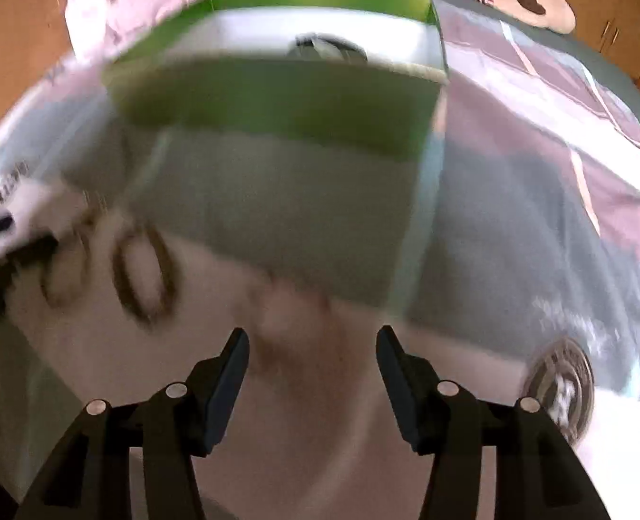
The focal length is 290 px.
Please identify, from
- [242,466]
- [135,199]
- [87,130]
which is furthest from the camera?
[87,130]

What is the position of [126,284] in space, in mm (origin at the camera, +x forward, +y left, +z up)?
(156, 122, -15)

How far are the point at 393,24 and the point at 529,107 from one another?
0.589ft

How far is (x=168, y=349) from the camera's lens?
0.141 meters

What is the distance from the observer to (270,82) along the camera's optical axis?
0.514ft

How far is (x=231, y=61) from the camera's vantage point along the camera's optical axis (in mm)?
144

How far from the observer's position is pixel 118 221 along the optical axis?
175 mm

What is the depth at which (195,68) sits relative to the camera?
0.151 metres

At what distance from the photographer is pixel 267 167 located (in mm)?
190

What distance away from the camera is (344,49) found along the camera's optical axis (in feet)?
0.659

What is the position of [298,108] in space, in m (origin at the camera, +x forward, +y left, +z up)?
(0.173, 0.014, 0.099)

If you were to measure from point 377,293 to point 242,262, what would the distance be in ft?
0.253

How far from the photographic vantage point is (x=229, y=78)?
0.516ft

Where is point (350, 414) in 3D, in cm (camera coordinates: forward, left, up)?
(12.9, -1.5, -7.6)

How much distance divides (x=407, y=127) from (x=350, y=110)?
0.123 ft

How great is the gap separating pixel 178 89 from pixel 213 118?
1.49 inches

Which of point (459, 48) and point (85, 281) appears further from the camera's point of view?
point (459, 48)

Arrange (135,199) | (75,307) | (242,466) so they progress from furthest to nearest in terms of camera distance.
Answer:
(135,199) > (75,307) > (242,466)

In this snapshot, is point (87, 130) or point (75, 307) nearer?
point (75, 307)

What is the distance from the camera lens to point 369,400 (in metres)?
0.132

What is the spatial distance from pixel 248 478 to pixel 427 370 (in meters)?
0.106

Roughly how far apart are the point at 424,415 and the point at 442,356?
78 mm
